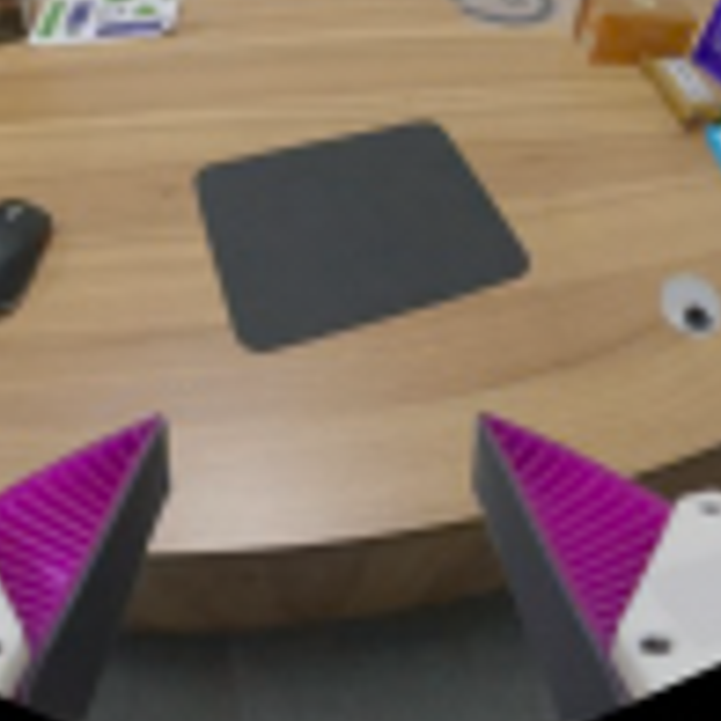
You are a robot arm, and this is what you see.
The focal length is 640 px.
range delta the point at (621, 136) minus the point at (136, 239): 4.6 in.
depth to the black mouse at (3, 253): 18.1 in.
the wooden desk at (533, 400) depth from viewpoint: 19.0 in.
